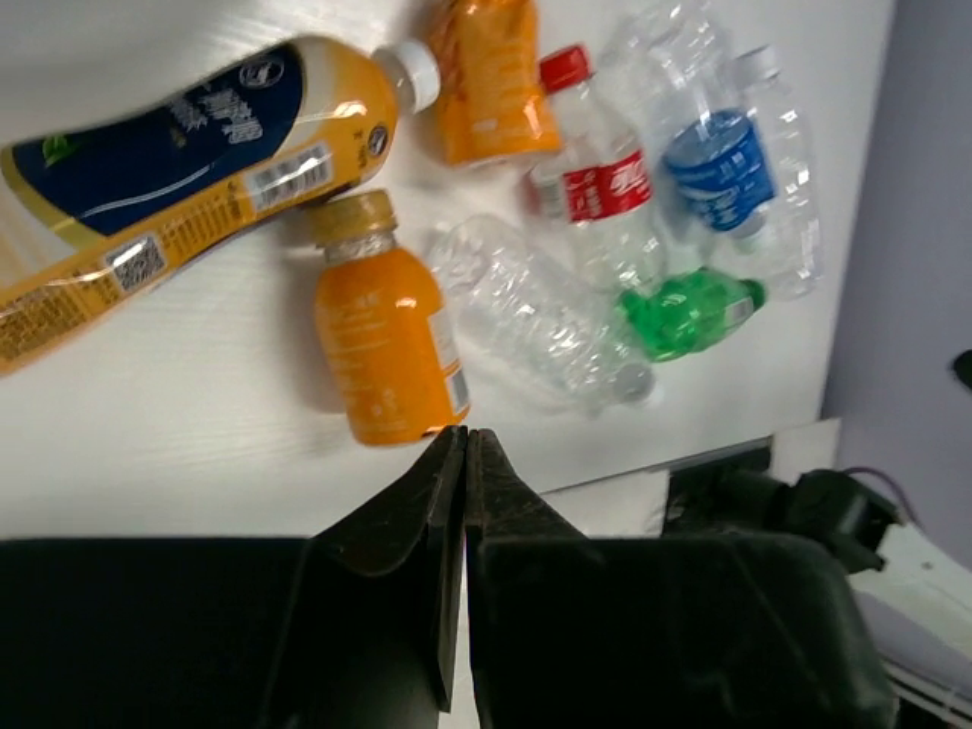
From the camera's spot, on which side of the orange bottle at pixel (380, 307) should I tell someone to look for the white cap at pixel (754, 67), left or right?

Right.

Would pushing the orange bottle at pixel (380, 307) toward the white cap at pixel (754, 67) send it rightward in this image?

Yes.

